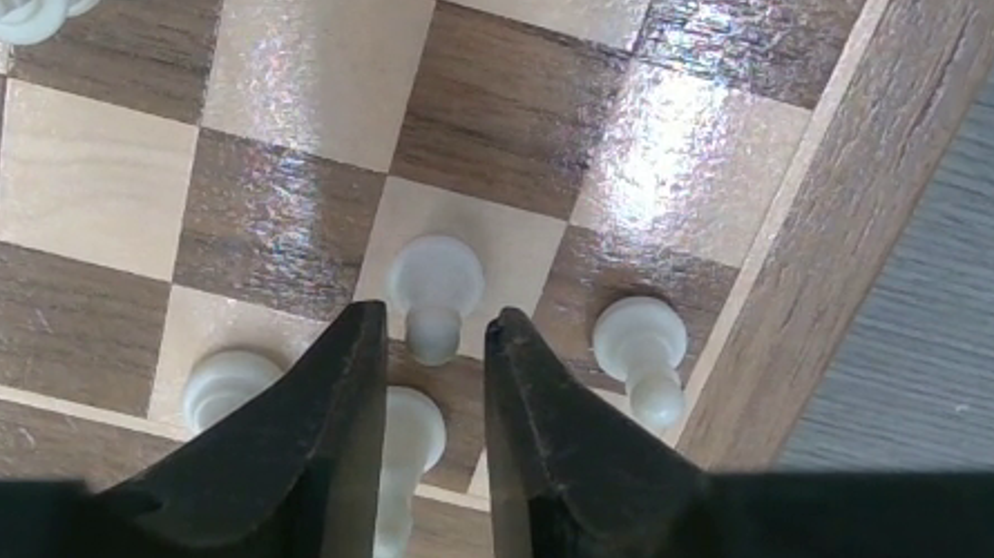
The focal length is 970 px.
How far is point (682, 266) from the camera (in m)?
0.162
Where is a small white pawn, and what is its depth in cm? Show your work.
Pixel: (639, 340)
Edge pixels: (620, 380), (687, 335)
Size in pixels = sqrt((687 - 620)^2 + (380 - 335)^2) = 81 px
Actual size: about 1.4 cm
Depth = focal length * actual size / size in pixels = 970 * 1.4 / 81 = 16.8 cm
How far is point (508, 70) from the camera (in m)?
0.148
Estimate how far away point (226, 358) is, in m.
0.168
